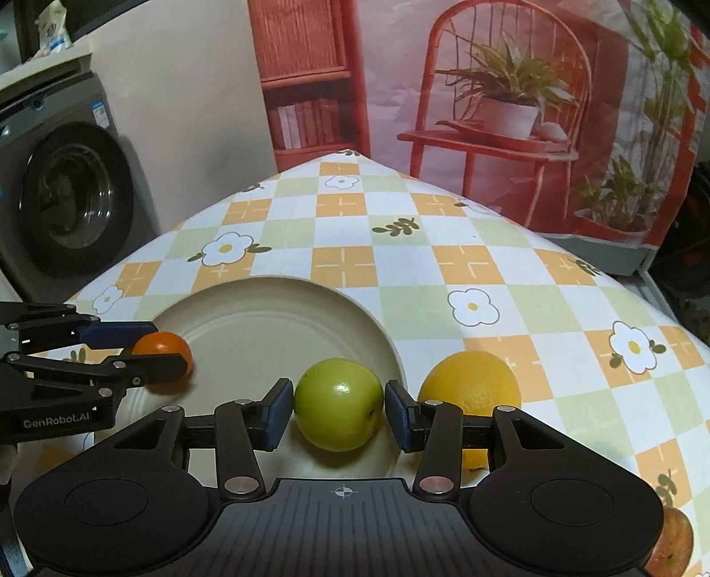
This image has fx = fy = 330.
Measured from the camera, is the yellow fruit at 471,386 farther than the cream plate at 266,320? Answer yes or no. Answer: no
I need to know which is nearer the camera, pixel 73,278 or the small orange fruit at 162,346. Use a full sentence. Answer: In this photo, of pixel 73,278 and the small orange fruit at 162,346, the one closer to the camera is the small orange fruit at 162,346.
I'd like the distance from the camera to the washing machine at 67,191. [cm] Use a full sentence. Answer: From the lens, the washing machine at 67,191 is about 78.7 cm away.
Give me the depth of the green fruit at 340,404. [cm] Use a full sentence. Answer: The range from the camera to the green fruit at 340,404 is 13.0 cm.
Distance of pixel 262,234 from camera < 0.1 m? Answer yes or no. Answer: no
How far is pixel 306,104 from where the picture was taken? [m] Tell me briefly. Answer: The z-distance from the camera to pixel 306,104 is 0.584 m.
